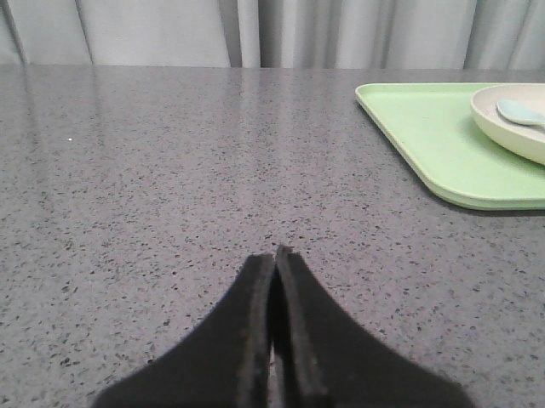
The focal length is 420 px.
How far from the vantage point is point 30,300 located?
196 mm

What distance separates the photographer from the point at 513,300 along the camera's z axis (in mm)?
202

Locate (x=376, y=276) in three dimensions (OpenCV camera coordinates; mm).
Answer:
(53, 47, 215)

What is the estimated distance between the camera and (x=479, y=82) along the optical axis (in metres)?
0.575

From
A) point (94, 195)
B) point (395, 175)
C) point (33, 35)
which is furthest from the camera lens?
point (33, 35)

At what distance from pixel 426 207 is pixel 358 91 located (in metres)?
0.231

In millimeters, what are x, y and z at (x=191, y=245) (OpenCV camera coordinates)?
(-46, 34, 235)

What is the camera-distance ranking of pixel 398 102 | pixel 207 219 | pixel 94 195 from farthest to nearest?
1. pixel 398 102
2. pixel 94 195
3. pixel 207 219

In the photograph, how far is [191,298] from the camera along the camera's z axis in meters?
0.199

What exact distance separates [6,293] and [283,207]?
0.512ft

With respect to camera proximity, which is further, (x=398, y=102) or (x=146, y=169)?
(x=398, y=102)

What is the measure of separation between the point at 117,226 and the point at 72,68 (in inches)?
16.64

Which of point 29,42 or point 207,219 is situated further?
point 29,42

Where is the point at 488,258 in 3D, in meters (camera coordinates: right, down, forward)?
(0.117, 0.040, 0.230)

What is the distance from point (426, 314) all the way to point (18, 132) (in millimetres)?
366

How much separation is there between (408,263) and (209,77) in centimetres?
41.1

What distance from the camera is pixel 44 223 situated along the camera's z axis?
0.251 metres

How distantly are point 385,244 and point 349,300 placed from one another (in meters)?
0.052

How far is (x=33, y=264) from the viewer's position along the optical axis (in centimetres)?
21.9

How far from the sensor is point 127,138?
368mm

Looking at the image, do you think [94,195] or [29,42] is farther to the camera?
[29,42]

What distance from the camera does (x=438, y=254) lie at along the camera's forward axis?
232 mm

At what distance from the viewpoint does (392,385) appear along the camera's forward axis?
0.200ft
